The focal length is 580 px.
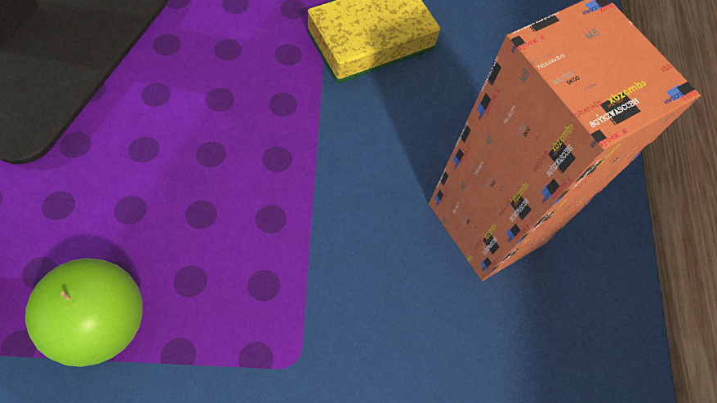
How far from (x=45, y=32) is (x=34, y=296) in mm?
261

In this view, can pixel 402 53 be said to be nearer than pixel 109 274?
No

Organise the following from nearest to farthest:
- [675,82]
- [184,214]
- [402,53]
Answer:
1. [675,82]
2. [184,214]
3. [402,53]

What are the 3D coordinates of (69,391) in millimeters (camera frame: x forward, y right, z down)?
(398, -196, 130)

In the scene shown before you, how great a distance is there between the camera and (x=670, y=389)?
0.434 m

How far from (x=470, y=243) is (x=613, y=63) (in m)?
0.187

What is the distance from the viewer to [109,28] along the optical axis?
51.6cm

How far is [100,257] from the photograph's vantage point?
439 mm

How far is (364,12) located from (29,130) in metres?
0.296

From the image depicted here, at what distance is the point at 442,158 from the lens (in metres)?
0.501

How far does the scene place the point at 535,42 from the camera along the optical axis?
0.294m

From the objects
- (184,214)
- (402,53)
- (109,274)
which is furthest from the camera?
(402,53)

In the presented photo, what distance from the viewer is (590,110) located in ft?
0.915

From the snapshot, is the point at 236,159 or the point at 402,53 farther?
the point at 402,53

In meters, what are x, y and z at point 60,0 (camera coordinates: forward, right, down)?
(0.525, -0.268, -0.181)

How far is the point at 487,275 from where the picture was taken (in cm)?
44.3

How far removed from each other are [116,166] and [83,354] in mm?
166

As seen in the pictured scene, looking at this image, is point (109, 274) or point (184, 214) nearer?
point (109, 274)

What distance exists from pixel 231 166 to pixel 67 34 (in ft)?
0.630

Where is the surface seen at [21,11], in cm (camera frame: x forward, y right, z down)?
(50.4, -29.0, -16.4)

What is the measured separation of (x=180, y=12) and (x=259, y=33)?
76 millimetres

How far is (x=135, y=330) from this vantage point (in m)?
0.389

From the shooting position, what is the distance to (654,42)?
1.787 feet
